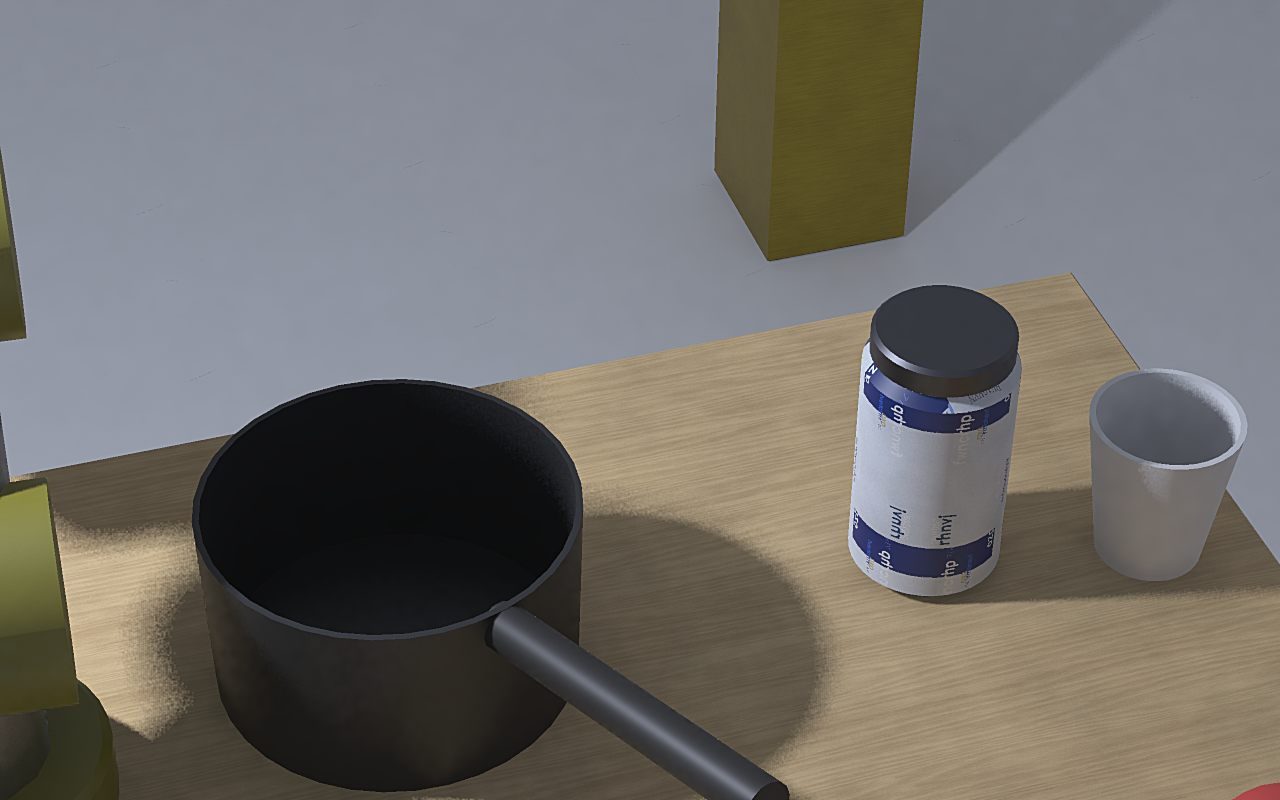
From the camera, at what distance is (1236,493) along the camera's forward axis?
2503 millimetres

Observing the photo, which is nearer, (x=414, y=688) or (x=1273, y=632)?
(x=414, y=688)

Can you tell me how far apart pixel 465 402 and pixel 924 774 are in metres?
0.267

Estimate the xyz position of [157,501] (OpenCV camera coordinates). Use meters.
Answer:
(-0.234, 0.049, 1.389)

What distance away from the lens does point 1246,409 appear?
2591 mm

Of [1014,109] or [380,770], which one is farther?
[1014,109]

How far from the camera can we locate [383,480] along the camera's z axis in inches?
52.97

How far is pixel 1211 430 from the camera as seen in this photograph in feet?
4.420

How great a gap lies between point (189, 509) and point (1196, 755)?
490 mm

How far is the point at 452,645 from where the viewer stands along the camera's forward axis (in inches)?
47.00

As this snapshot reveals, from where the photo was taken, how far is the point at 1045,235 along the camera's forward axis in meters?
2.792

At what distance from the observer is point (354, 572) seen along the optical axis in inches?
52.99

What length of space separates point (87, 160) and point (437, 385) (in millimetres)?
1647

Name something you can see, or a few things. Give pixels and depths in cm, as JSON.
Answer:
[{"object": "cup", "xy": [1153, 498], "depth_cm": 131.0}]

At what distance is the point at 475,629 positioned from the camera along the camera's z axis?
1.194 metres

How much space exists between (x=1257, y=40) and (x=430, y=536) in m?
1.915

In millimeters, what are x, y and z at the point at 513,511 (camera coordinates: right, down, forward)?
(-59, 52, 1334)
